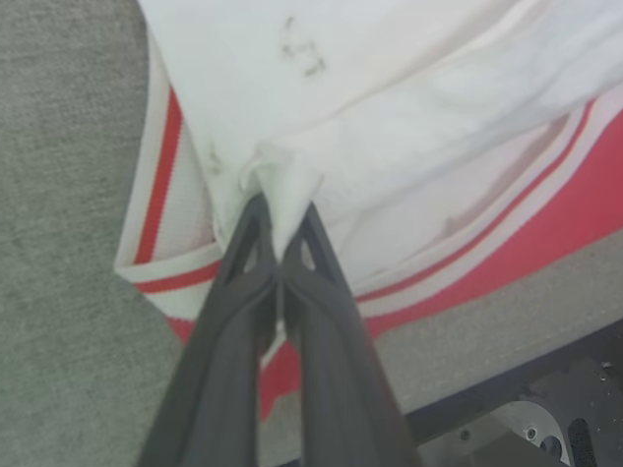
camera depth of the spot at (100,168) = 0.109 m
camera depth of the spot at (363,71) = 0.114 m
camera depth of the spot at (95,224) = 0.111 m
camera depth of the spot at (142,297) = 0.119 m
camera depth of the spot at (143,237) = 0.115 m
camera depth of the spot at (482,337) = 0.168 m
